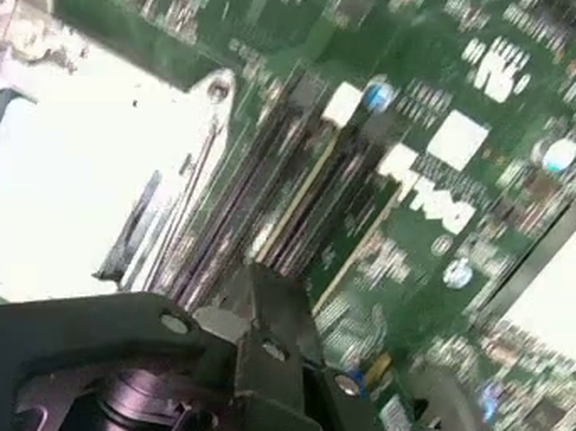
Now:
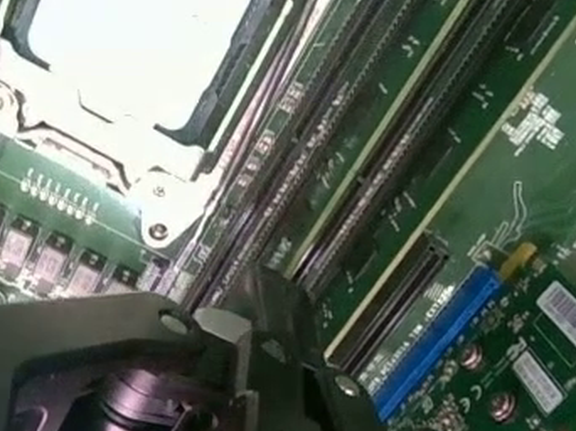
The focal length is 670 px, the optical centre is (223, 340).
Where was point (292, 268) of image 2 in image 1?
hidden
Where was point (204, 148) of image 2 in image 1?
[117, 283]
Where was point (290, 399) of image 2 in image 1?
on the gripper
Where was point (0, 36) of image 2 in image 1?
out of view
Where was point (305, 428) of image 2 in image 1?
on the gripper
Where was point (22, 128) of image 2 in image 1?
out of view
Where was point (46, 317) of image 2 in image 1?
on the gripper
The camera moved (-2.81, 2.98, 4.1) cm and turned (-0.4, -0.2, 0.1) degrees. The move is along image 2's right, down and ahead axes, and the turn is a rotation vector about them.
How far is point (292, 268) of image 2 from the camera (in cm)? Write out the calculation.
Same point in image 1: hidden, so can't triangulate
Depth ≈ 19.0 cm
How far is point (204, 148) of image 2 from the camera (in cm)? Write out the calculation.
Same point in image 1: (117, 283)
Lens distortion: small
Corrected for the turn = (117, 283) rotated by (0.4, 0.2, -0.1) degrees = (119, 279)
Shift in y = 279 − 148 = 131 px
Pixels from centre = 279 − 340 = -61 px
Depth = (focal length × move down − pixels from centre × move ahead) ÷ shift = (670 × 2.98 − (-61) × 4.1) ÷ 131 = (1996.6 − (-250.1)) ÷ 131 = 2246.7 ÷ 131 = 17.2 cm
